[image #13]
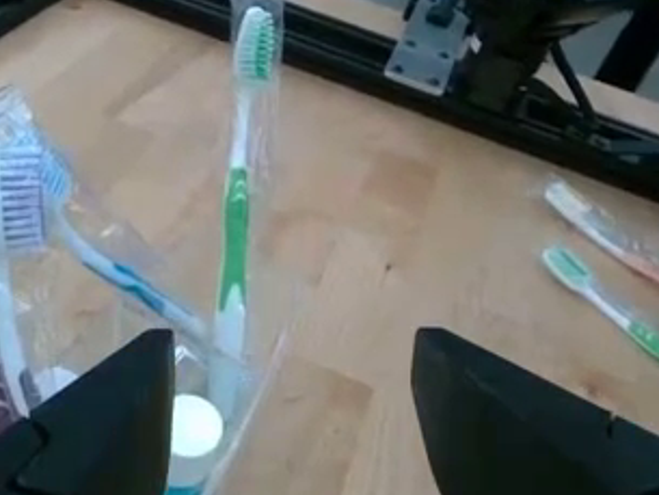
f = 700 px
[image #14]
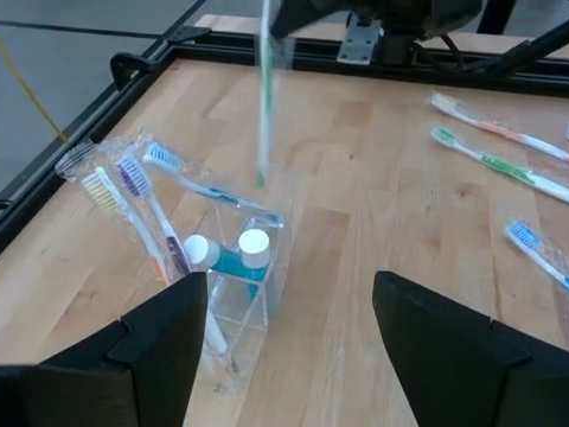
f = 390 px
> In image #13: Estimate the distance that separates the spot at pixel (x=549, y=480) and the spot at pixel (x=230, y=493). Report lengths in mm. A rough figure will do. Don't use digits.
two hundred fifty-three millimetres
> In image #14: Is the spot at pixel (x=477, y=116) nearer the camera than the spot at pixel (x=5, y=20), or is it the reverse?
the spot at pixel (x=477, y=116)
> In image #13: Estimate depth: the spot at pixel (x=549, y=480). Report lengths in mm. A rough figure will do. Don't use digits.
seventy-four millimetres
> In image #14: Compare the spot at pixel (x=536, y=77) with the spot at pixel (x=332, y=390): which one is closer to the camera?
the spot at pixel (x=332, y=390)
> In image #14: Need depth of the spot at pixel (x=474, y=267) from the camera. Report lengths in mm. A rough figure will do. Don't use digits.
three hundred seventy-two millimetres
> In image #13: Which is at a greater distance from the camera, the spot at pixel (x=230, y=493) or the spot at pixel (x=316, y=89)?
the spot at pixel (x=316, y=89)
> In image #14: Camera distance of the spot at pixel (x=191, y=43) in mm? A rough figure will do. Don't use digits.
six hundred forty-nine millimetres
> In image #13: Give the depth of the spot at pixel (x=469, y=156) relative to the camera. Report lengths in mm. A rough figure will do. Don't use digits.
five hundred fifty-one millimetres
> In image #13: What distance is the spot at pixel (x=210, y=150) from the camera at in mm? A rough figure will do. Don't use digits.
four hundred seventy-one millimetres
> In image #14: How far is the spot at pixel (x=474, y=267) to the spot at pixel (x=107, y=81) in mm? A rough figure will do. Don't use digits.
two thousand four hundred thirteen millimetres
